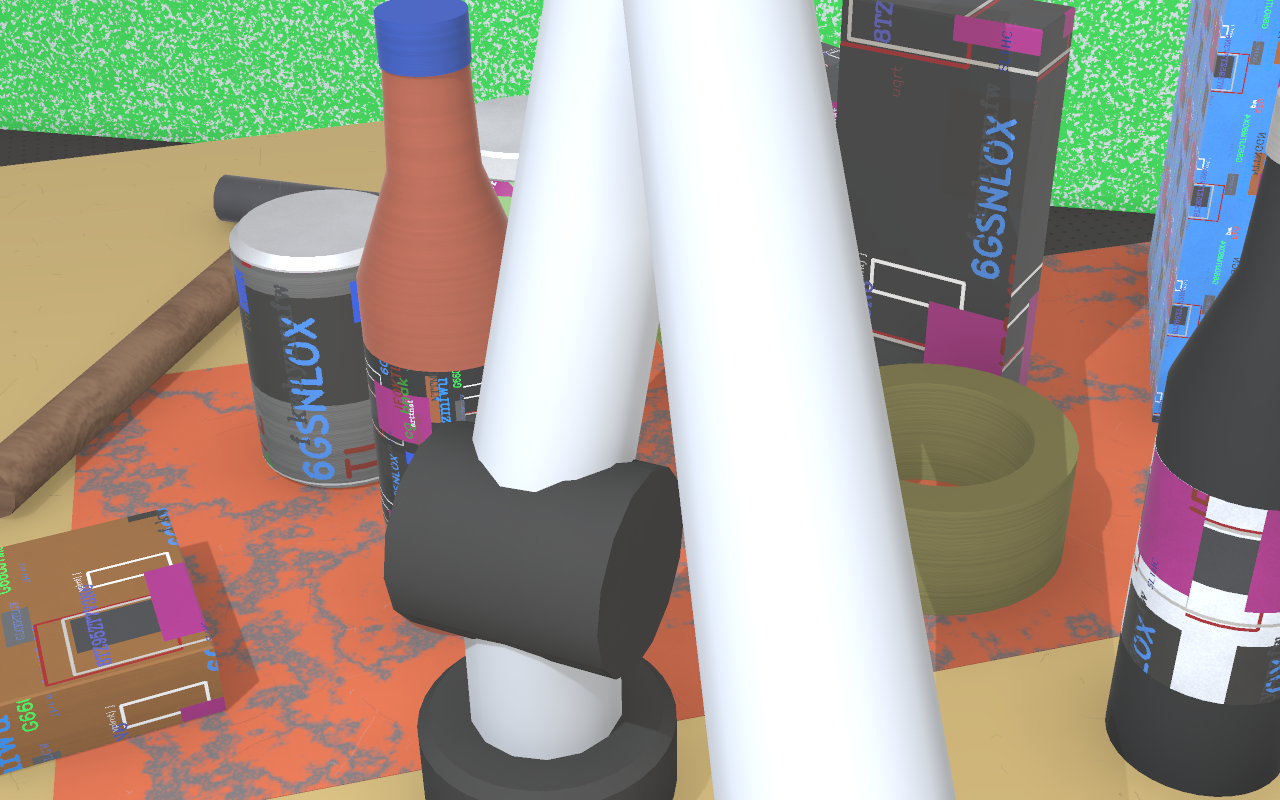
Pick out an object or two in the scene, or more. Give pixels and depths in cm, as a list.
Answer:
- can (307, 334): 64.9 cm
- box (952, 171): 66.7 cm

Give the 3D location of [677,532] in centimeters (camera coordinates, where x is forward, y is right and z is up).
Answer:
(49.9, 1.2, -4.1)

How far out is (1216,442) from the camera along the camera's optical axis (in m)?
0.471

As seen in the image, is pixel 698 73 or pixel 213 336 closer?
pixel 698 73

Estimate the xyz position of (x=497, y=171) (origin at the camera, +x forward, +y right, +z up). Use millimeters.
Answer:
(767, -68, 109)

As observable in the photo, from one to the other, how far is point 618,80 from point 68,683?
0.277m

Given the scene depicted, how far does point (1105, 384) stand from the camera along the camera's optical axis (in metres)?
0.759

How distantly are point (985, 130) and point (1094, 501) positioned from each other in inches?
6.38

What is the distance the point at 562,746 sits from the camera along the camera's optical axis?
0.499 metres

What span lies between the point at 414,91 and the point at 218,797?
242 millimetres

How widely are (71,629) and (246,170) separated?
0.482 m

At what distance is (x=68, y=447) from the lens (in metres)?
0.697

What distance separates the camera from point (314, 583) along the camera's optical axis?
63.5 cm

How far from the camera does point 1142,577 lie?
517mm

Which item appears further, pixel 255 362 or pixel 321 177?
pixel 321 177

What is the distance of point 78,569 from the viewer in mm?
595

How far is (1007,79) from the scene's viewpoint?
0.635 metres

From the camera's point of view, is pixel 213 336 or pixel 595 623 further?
pixel 213 336
